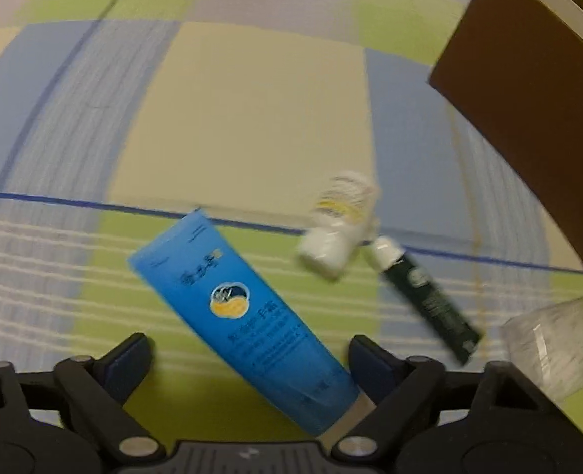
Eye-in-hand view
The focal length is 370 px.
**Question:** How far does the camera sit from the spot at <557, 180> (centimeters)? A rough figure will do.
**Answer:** 22cm

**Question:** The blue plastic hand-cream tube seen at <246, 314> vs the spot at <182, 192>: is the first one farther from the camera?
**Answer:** No

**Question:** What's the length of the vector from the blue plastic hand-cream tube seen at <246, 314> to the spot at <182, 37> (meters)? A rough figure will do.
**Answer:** 0.21m

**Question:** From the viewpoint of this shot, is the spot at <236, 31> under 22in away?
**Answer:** Yes

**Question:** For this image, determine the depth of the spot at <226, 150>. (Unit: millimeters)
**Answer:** 197mm

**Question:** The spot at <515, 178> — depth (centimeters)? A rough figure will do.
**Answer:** 24cm

